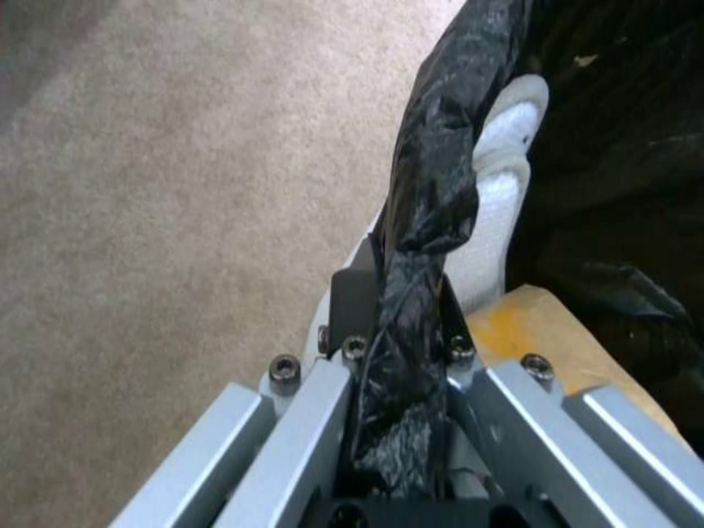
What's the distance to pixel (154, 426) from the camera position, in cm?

36.7 cm from the camera.

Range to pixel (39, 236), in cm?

Close to 41.4 cm.

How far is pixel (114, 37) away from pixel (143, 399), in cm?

That's roughly 44.6 cm.

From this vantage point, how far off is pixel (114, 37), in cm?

Depth: 56.3 cm.

